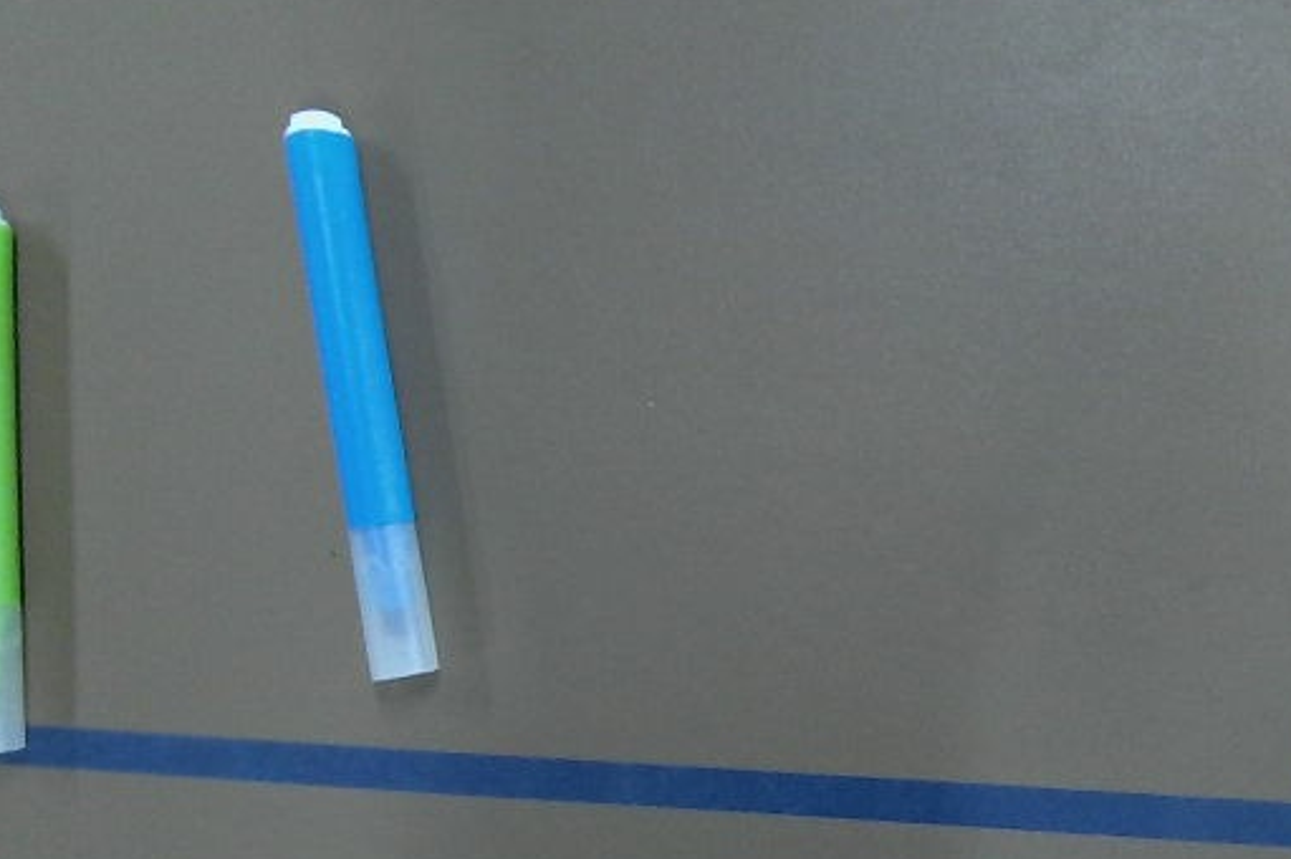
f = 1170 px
Scanning the image left to right, which of the blue pen seen at [324, 162] or the green pen seen at [3, 347] would the arm reach last?
1) the blue pen 2) the green pen
1
If air were blown at the green pen seen at [3, 347] from the photo's middle outward, which way would the green pen seen at [3, 347] be pushed, right or left?
1) left 2) right
1
To move the blue pen seen at [324, 162] farther from the middle of the picture, which way would it have to go, right or left?
1) right 2) left
2
